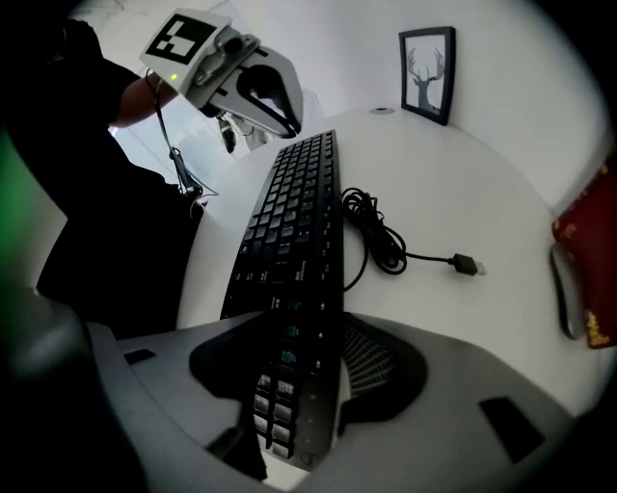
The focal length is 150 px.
Point to the keyboard.
(x=295, y=251)
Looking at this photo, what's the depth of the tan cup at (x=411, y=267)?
I can't tell, because I don't see any tan cup.
dist the spot at (x=282, y=248) to the spot at (x=422, y=129)?
34.1 centimeters
Is the spot at (x=308, y=192) located more distant from the camera compared to the spot at (x=198, y=271)? True or false?
false
